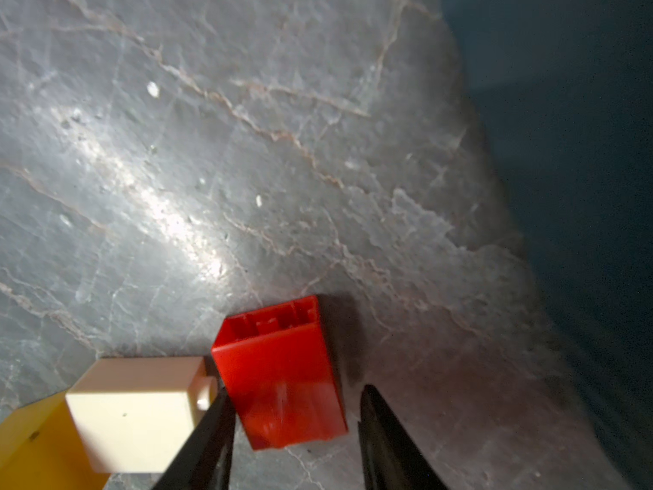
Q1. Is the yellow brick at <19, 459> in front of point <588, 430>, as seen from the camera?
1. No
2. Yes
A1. 2. Yes

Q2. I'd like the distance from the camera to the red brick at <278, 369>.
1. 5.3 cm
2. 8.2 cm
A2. 2. 8.2 cm

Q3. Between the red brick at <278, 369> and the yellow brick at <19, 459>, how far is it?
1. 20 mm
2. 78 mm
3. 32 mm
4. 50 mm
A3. 2. 78 mm

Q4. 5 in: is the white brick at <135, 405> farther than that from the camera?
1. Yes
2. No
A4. 2. No

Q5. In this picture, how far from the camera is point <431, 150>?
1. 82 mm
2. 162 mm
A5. 1. 82 mm

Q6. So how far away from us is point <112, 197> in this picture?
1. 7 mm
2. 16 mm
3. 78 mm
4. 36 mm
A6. 3. 78 mm

